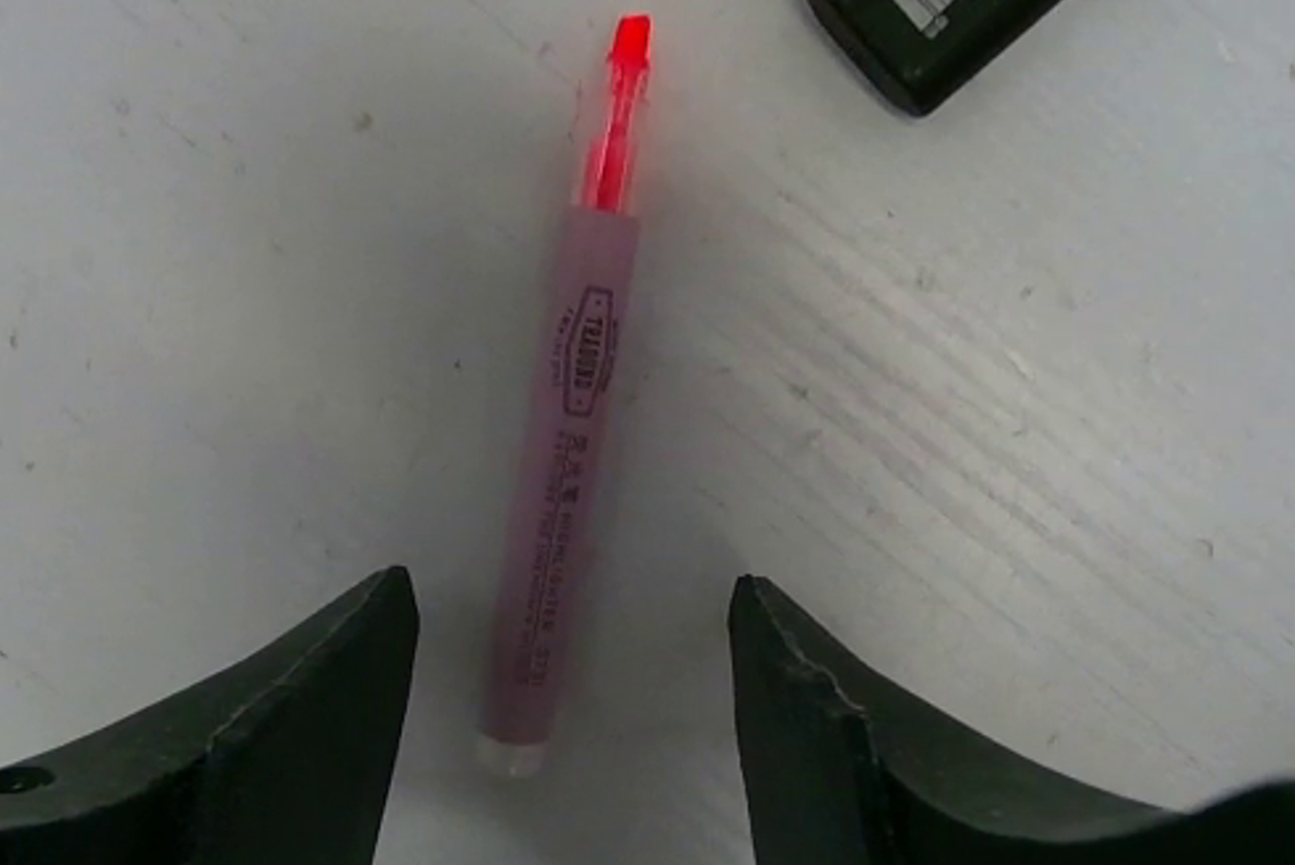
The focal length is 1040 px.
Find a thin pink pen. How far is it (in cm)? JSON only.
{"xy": [574, 406], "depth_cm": 13.9}
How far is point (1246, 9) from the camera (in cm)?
13.5
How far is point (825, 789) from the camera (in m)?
0.087
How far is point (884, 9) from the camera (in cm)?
12.7
